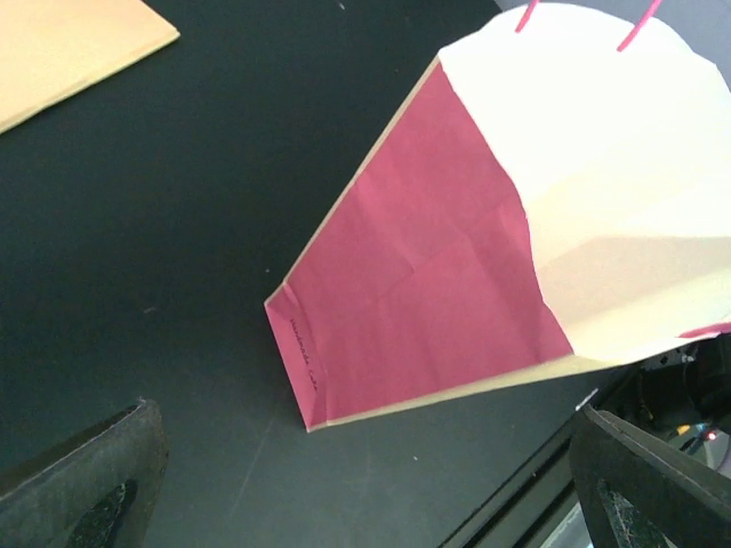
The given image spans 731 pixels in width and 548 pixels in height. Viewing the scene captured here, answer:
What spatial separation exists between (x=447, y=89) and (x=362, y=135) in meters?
0.36

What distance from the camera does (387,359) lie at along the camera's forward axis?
22.6cm

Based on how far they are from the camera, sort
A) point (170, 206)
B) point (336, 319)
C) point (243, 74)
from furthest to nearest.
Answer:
1. point (243, 74)
2. point (170, 206)
3. point (336, 319)

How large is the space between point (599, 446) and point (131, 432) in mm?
87

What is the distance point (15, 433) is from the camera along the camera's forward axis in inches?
11.01

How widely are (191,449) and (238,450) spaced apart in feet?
0.11

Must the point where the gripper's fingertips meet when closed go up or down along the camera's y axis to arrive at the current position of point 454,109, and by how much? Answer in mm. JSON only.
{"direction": "up", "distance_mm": 91}

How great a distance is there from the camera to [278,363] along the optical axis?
1.188 ft

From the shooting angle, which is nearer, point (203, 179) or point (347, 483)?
point (347, 483)

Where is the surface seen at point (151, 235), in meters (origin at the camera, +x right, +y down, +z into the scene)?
(-0.175, -0.034, 0.362)

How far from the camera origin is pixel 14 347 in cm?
29.7

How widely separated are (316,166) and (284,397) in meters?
0.23

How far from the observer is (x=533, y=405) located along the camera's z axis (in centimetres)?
44.5

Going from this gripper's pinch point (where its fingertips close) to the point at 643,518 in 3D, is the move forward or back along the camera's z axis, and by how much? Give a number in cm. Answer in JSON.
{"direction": "back", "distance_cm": 2.0}

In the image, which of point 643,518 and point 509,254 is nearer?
point 643,518

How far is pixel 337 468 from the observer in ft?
1.14

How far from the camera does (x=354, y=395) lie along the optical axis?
26.8 centimetres

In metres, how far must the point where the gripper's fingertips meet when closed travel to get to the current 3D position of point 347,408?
0.19

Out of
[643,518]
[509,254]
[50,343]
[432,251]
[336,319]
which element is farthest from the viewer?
[50,343]

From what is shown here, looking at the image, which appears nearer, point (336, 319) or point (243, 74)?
point (336, 319)

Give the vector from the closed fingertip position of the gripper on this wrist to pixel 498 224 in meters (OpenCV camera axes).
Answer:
(0.043, -0.051, 0.053)

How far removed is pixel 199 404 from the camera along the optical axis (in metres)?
0.33

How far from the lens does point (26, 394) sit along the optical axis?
0.950ft

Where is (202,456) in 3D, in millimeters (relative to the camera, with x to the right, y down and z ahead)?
(-116, 127, 315)

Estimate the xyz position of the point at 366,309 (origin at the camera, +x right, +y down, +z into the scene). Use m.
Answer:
(0.000, 0.017, 0.236)

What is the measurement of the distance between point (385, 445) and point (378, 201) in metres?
0.24

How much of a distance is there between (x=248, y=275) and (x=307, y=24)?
0.34 metres
